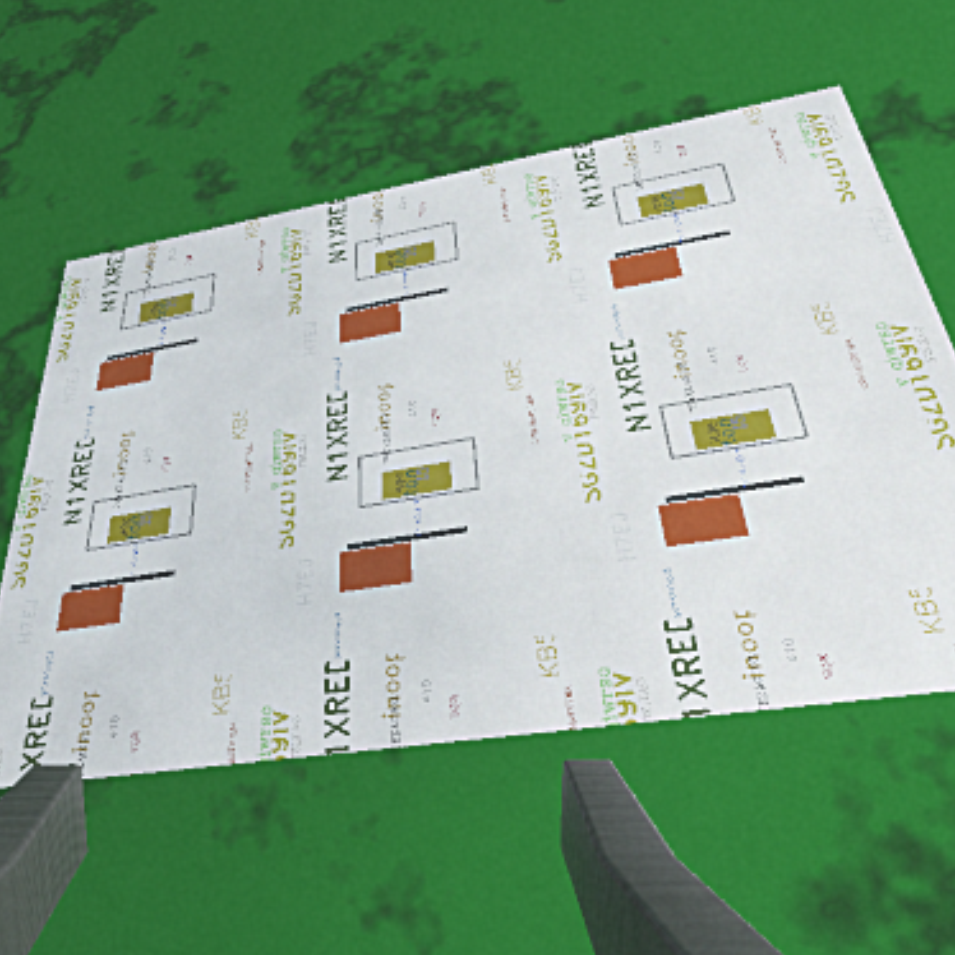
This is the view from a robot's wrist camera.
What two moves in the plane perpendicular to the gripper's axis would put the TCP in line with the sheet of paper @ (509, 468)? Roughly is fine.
Slide 44 millimetres to the right and 22 millimetres up.
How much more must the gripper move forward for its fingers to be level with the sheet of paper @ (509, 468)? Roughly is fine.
Around 153 millimetres forward.
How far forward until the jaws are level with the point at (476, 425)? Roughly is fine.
Close to 166 millimetres.
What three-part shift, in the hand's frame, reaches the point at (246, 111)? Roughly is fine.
Move 53 millimetres to the left, 154 millimetres up and 300 millimetres forward.
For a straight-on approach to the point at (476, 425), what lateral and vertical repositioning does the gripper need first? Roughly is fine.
You'd go 35 millimetres to the right and 34 millimetres up.
